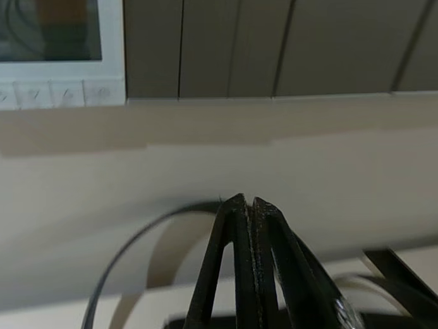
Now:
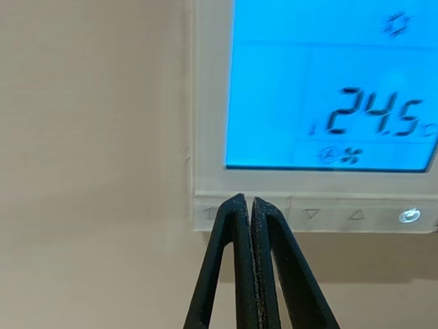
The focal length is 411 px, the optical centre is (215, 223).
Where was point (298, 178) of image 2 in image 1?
[14, 67]
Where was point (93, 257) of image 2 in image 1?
out of view
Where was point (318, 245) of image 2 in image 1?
[67, 122]
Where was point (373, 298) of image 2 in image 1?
[126, 162]
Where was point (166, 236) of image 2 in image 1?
out of view
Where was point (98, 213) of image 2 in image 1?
out of view
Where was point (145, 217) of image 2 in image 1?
out of view
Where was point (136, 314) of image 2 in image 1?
out of view
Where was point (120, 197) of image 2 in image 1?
out of view
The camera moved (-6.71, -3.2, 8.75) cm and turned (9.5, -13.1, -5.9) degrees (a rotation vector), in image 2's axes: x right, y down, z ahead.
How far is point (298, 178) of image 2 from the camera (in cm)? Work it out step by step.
Match in image 1: (14, 67)
Lens distortion: small
With the camera's turn undone = (14, 67) rotated by (-9.5, 13.1, 5.9) degrees = (138, 137)
Disparity in x = 138 − 298 = -160 px
Pixels from centre = 138 − 215 = -77 px
Depth = (focal length × move right − pixels from centre × move ahead) / disparity = (411 × (-6.71) − (-77) × 8.75) / (-160) = (-2757.81 − (-673.75)) / (-160) = -2084.06 / (-160) = 13.0 cm
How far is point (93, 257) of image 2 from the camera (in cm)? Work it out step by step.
Match in image 1: out of view, so can't triangulate
Estimated depth ≈ 17.1 cm
